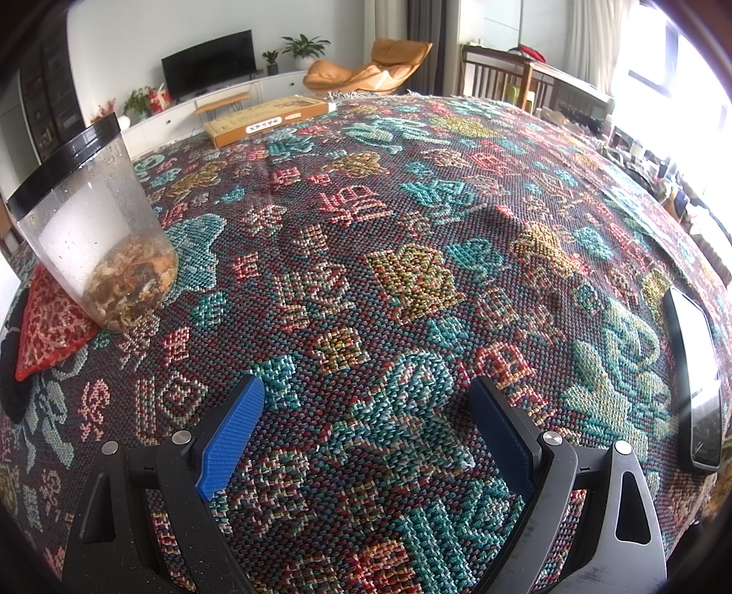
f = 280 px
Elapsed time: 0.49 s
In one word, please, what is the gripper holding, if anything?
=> Nothing
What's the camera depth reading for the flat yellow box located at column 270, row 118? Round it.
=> ~32 cm
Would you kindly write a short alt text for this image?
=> Two gripper jaws reach over a patterned woven cloth in a living room.
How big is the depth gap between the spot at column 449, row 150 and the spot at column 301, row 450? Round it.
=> ~16 cm
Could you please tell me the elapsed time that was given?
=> The elapsed time given is 0.49 s.
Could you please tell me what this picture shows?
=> It shows a gripper's two open jaws over a surface covered with a colourful woven cloth, in a bright room with a television and a tan lounge chair in the background.
